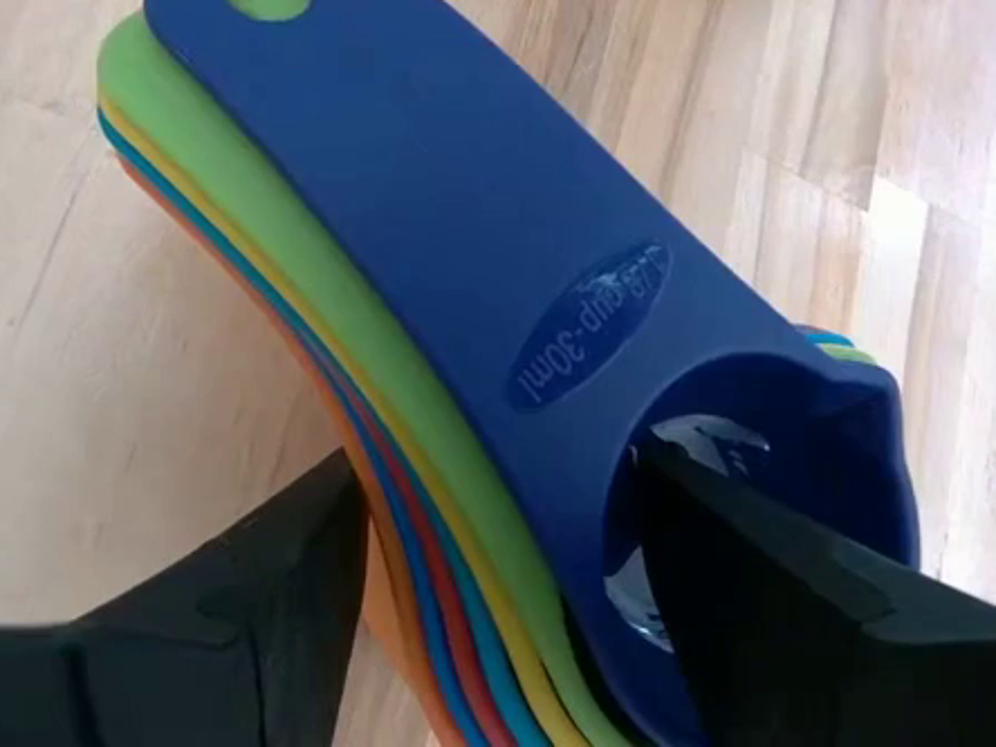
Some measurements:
**Question:** Are the gripper fingertips closer than 0.08 m to the measuring cups located at (492, 366)?
**Answer:** Yep.

**Question:** how far from the dark blue cup located at (559, 321) are the gripper tips right now
I need it in meters. Digits only.
**Answer:** 0.036

